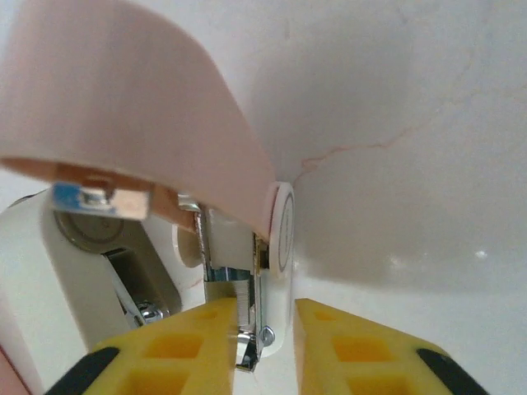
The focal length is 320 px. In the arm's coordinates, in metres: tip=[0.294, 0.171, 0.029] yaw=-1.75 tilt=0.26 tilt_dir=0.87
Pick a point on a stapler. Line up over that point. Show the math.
Stapler: at (165, 202)
Spot straight below the gripper: (266, 313)
Error right in the picture ≈ -0.016 m
Error up in the picture ≈ 0.041 m
Picture right, in the arm's axes = (cos(yaw), sin(yaw)) = (cos(-1.75), sin(-1.75)) = (-0.178, -0.984)
Picture up, in the arm's axes = (-sin(yaw), cos(yaw)) = (0.984, -0.178)
Move = error right * picture right + error up * picture up = -0.016 * (-0.178, -0.984) + 0.041 * (0.984, -0.178) = (0.043, 0.008) m
Target = tip + move = (0.294, 0.171) + (0.043, 0.008) = (0.337, 0.179) m
Distance to move = sqrt(0.043^2 + 0.008^2) = 0.044 m
Already lined up (within 0.02 m)? 0.044 >= 0.02, so no
